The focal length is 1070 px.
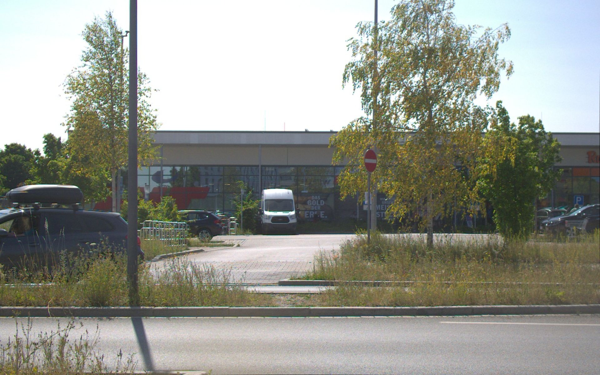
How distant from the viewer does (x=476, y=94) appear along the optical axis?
28747mm

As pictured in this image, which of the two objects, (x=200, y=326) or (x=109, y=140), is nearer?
(x=200, y=326)

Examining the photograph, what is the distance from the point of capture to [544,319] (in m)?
13.8

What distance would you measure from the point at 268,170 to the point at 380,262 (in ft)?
171

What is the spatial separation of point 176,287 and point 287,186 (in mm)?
59183

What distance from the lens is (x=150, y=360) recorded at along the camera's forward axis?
1059 centimetres

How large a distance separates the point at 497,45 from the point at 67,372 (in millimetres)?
21947

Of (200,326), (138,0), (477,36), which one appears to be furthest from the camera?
(477,36)

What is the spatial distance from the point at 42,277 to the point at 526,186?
2045 cm

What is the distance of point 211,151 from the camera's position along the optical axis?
2914 inches

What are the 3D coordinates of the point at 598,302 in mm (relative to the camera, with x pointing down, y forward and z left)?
(1615, 14596, -4100)

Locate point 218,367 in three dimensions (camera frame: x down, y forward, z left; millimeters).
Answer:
(1734, 10182, 759)

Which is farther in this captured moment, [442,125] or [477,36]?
[477,36]

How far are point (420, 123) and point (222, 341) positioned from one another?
756 inches

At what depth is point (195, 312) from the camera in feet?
45.5

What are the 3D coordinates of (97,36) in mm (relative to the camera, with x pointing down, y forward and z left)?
(-4088, 29993, 5624)

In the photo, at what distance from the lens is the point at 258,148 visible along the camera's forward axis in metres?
74.1

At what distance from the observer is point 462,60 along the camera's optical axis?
2877 centimetres

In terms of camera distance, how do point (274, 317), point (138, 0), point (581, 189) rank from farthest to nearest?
1. point (581, 189)
2. point (138, 0)
3. point (274, 317)

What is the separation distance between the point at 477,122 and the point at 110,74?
10169 millimetres

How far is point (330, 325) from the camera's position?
1307 centimetres

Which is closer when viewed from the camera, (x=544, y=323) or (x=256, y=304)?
(x=544, y=323)

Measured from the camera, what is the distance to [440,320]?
1359 centimetres
